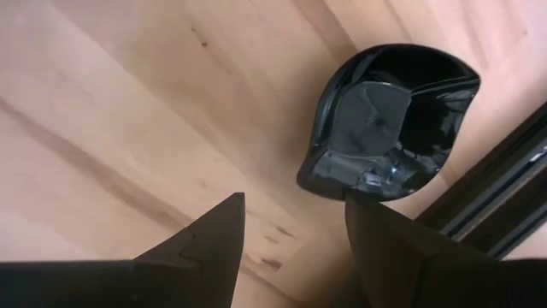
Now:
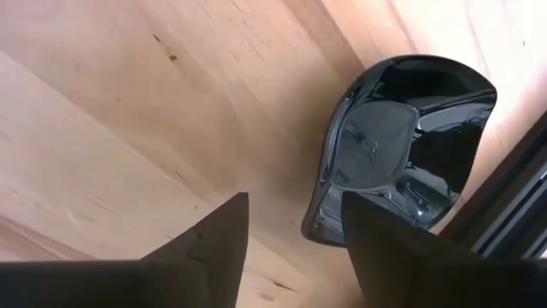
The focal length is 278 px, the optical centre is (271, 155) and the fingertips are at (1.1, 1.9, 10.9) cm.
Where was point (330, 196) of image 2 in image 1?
[325, 157]
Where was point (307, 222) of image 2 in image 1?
[300, 174]
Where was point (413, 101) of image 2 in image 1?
[404, 83]
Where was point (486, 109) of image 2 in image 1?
[470, 93]
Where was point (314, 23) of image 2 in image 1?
[318, 19]
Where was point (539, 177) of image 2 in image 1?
[529, 159]
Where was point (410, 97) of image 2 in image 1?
[401, 80]
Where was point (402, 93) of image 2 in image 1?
[393, 76]
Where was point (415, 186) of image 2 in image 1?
[403, 159]
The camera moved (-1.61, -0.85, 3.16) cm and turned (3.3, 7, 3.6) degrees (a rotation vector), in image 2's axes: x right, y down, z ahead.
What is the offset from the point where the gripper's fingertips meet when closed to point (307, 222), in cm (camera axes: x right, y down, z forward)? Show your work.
Match in image 1: (300, 174)
Lens distortion: small
With the camera's turn undone = (300, 174) rotated by (-3.3, -7, -3.6) degrees = (268, 189)
Shift in x = 268 - 307 = -39 px
Pixels from centre = 268 - 271 = -3 px
Depth = (focal length * move right - pixels from centre * move ahead) / shift = (278 * (-1.61) - (-3) * 3.16) / (-39) = (-447.58 - (-9.48)) / (-39) = -438.1 / (-39) = 11.2 cm
Right of the camera = (x - centre x) * depth / focal length = (307 - 271) * 11.2 / 278 = 1.5 cm
Down from the camera = (y - centre y) * depth / focal length = (222 - 155) * 11.2 / 278 = 2.7 cm
Offset = (right, down, depth) - fingertips = (1.5, 2.7, 11.2) - (1.1, 1.9, 10.9) = (0.4, 0.8, 0.3) cm
Is that point where the fingertips would close? yes
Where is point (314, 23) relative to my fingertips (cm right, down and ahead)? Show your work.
Match in image 1: (318, 19)
Lens distortion: small
With the camera's turn undone = (318, 19) rotated by (-3.3, -7, -3.6) degrees = (275, 38)
Shift in x = 275 - 314 = -39 px
Pixels from centre = 275 - 271 = 4 px
Depth = (focal length * move right - pixels from centre * move ahead) / shift = (278 * (-1.61) - 4 * 3.16) / (-39) = (-447.58 - 12.64) / (-39) = -460.22 / (-39) = 11.8 cm
Right of the camera = (x - centre x) * depth / focal length = (314 - 271) * 11.8 / 278 = 1.8 cm
Down from the camera = (y - centre y) * depth / focal length = (23 - 155) * 11.8 / 278 = -5.6 cm
Offset = (right, down, depth) - fingertips = (1.8, -5.6, 11.8) - (1.1, 1.9, 10.9) = (0.7, -7.5, 0.9) cm
Is that point where the fingertips would close? no
